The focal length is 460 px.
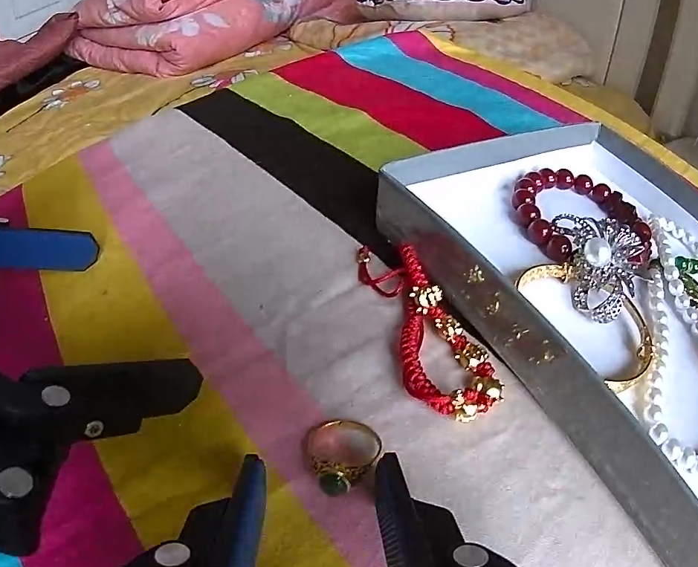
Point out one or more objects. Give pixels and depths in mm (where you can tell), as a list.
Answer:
- red cord bracelet [424,351]
- striped bedspread [197,254]: 193 mm
- silver brooch [602,273]: 161 mm
- dark red bead bracelet [539,198]
- pearl strand [653,390]
- grey tray [576,380]: 119 mm

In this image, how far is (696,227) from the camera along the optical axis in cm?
20.3

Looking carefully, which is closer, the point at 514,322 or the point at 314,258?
the point at 514,322

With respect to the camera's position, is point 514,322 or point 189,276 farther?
point 189,276

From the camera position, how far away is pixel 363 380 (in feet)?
0.483

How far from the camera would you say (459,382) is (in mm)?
147

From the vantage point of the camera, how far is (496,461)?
0.127 meters

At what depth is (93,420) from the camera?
3.65 inches

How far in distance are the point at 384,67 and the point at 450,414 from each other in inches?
12.99

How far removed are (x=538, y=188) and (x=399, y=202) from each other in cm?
9.4

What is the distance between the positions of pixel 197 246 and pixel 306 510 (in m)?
0.128

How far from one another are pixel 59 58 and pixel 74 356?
128.1 cm

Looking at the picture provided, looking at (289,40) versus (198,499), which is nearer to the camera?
(198,499)

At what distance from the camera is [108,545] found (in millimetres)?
104

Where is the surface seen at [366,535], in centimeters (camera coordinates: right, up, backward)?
(0.6, -6.8, -11.1)

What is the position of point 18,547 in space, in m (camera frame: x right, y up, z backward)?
(-0.063, -0.048, -0.059)

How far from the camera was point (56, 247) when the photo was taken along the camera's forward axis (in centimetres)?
17.3

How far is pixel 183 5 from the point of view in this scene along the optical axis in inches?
31.90
